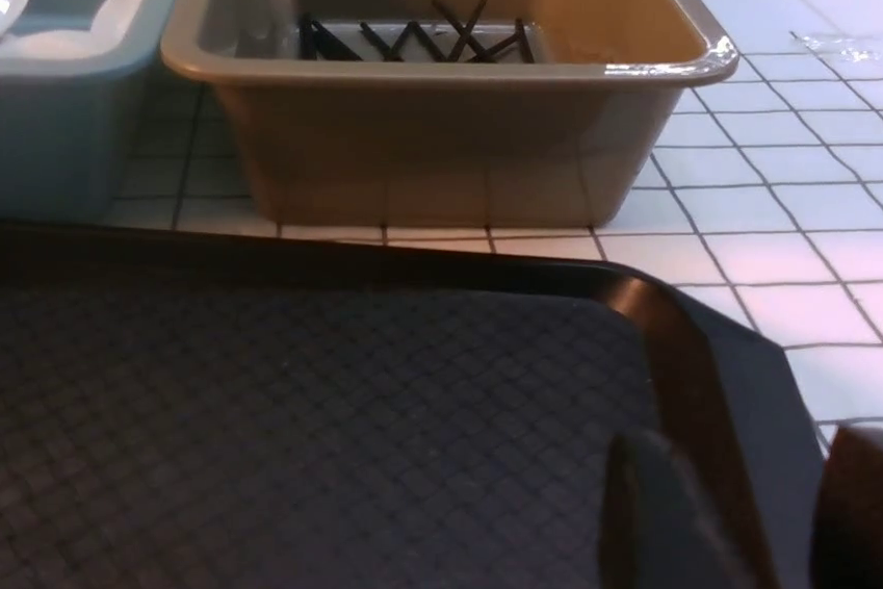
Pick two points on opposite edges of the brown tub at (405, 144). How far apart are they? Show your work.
Physical size ≈ 23.0 cm
Edge pixels: (161, 46), (735, 52)
Size in the image = √((735 - 161)² + (52 - 46)²) = 574 px
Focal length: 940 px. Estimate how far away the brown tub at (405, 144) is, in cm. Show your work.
Depth = focal length × physical size / size in the image = 940 × 23.0 / 574 = 37.7 cm
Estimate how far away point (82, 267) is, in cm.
39.2
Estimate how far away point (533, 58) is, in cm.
58.6
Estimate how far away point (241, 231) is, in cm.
42.7
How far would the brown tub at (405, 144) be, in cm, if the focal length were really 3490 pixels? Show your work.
Depth = focal length × physical size / size in the image = 3490 × 23.0 / 574 = 139.8 cm
